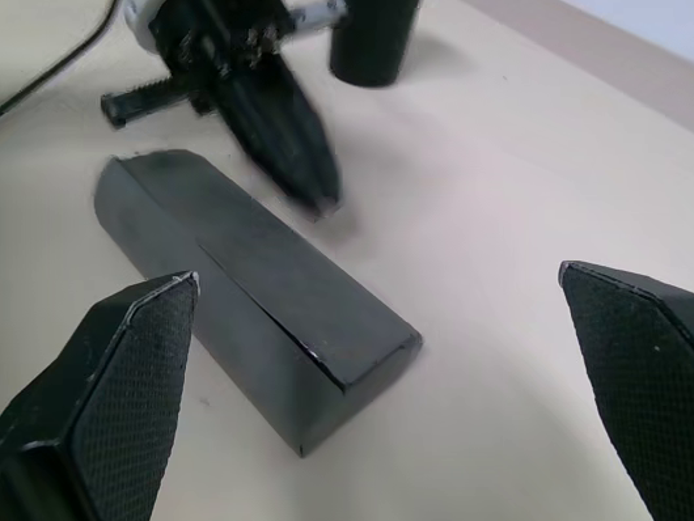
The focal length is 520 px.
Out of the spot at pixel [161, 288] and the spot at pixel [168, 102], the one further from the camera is the spot at pixel [168, 102].
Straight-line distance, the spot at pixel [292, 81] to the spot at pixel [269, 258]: 3 in.
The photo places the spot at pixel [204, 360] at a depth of 8 in.
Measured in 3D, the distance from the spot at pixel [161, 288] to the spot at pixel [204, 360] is 5 in.
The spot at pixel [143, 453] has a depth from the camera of 3 in.
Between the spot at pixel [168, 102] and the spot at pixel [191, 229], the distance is 3 in.
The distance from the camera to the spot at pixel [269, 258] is 8 in.
